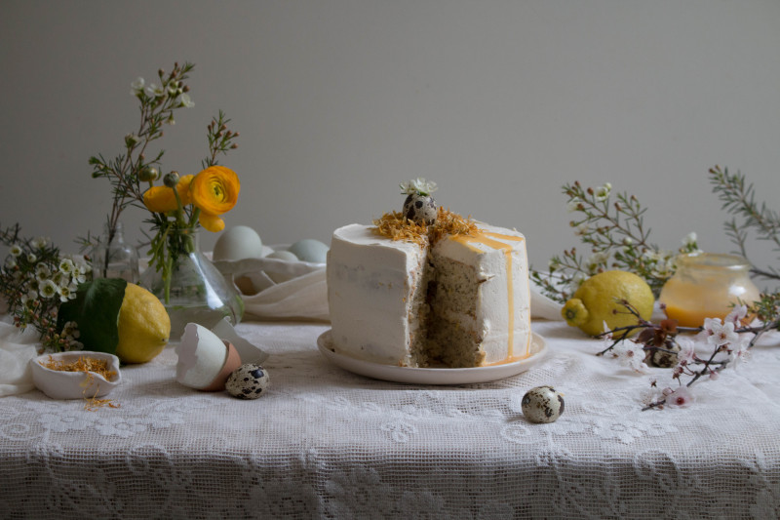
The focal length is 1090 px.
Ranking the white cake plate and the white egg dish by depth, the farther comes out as the white egg dish.
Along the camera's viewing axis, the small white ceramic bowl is 79.0cm out.
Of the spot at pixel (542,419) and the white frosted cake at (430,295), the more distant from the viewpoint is the white frosted cake at (430,295).
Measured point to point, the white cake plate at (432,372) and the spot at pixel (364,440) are 9.9cm apart.
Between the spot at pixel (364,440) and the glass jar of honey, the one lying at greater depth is the glass jar of honey.
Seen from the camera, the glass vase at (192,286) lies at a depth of 93.3cm.
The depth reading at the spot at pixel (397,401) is 79.2cm.
